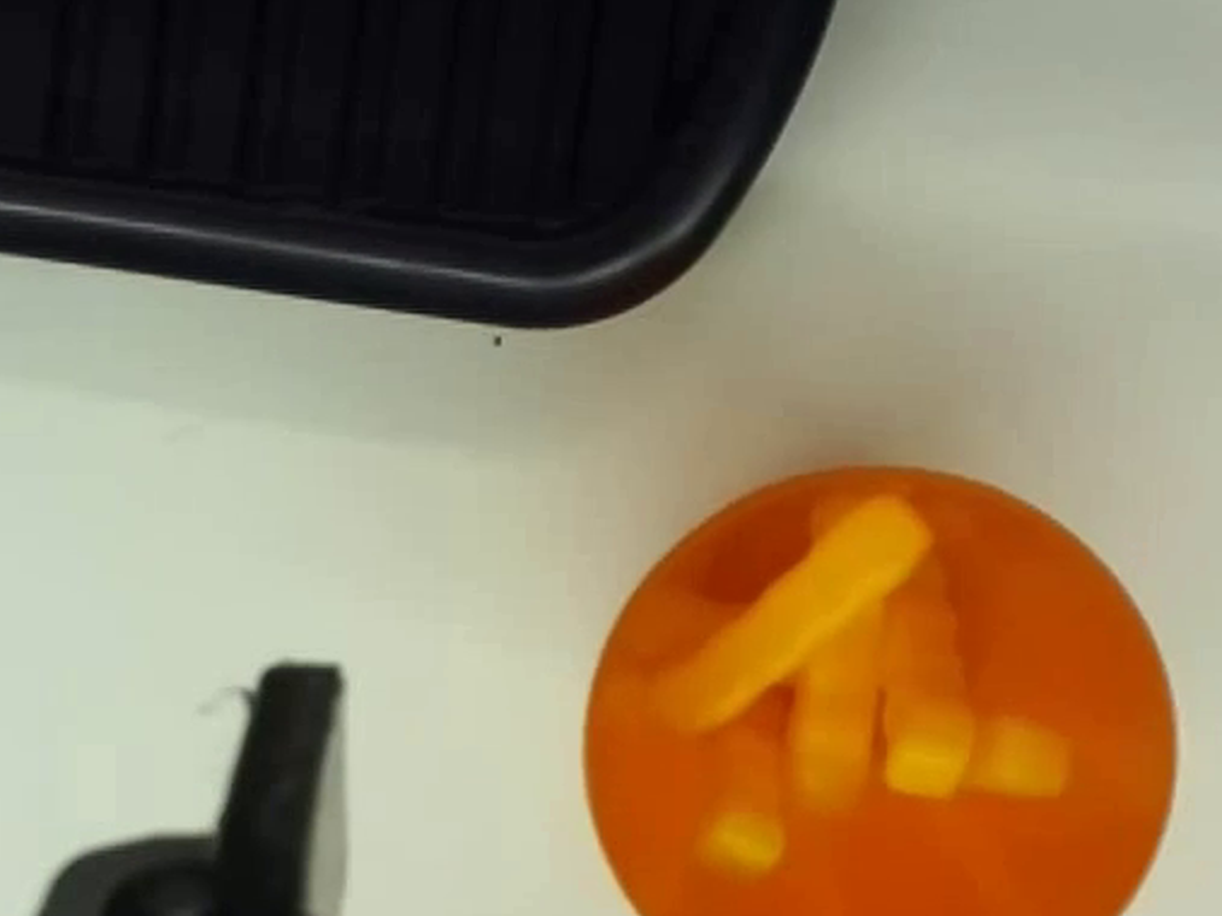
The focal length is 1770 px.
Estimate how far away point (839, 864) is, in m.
0.276
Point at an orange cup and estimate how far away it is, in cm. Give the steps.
Pixel: (929, 907)
Edges: (586, 749), (1175, 749)
Apparent size = 1175 - 586 = 589 px
True size ≈ 9.0 cm
Depth = focal length * true size / apparent size = 1770 * 9.0 / 589 = 27.0 cm
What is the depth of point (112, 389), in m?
0.327
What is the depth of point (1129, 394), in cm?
31.1
